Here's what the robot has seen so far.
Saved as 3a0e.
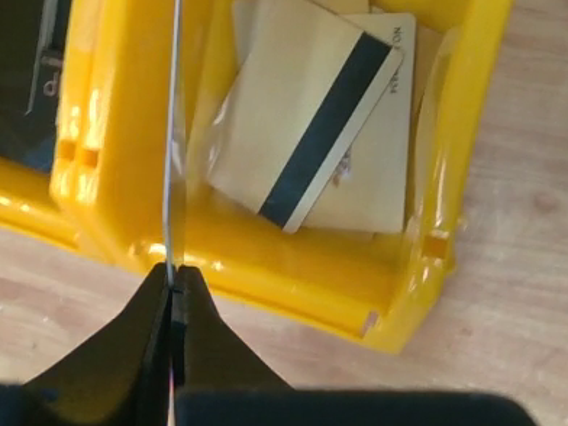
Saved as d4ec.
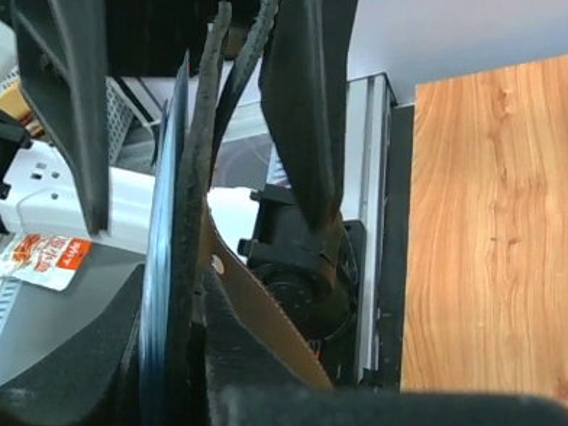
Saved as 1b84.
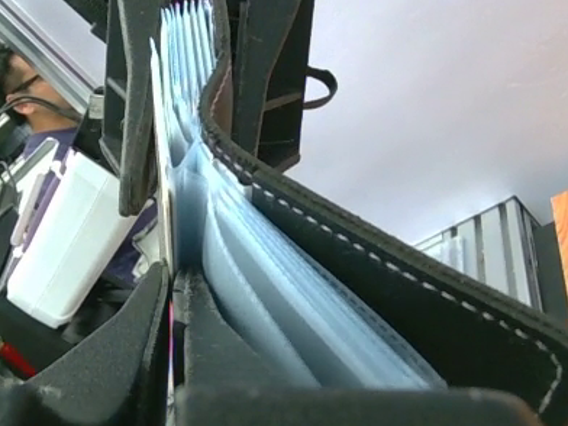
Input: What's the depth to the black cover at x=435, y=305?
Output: 0.090 m
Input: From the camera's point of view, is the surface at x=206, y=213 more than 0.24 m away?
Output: nope
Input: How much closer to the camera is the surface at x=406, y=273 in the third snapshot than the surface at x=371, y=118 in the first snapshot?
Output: 0.159 m
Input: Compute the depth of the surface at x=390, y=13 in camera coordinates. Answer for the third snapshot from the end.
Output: 0.242 m
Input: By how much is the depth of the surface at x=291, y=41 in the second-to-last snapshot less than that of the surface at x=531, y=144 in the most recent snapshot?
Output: 0.502 m
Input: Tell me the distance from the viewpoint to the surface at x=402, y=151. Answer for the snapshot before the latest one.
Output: 0.676 m
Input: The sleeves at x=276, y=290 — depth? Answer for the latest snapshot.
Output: 0.095 m
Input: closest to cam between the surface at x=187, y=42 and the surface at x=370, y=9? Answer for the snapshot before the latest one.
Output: the surface at x=187, y=42
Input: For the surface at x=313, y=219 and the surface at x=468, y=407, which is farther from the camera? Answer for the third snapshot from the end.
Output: the surface at x=313, y=219
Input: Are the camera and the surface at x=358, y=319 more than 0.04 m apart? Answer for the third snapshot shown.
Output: yep
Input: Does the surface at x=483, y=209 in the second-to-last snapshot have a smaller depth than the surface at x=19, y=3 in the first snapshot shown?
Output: nope
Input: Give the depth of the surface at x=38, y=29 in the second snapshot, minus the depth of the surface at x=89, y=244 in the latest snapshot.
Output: -0.238 m
